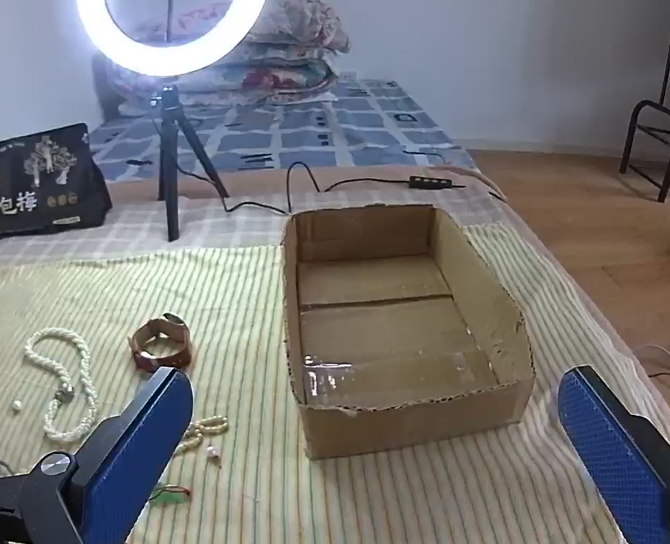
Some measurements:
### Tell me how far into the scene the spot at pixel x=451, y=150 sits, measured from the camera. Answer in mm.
It's 888 mm away.

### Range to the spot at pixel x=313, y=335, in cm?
Maybe 39.0 cm.

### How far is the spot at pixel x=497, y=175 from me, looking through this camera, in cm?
Depth: 158.5 cm.

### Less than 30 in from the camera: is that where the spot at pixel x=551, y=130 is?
No.

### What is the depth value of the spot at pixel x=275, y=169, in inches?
About 31.3 in from the camera.

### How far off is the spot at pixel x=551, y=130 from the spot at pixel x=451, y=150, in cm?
Estimated: 123.9 cm.

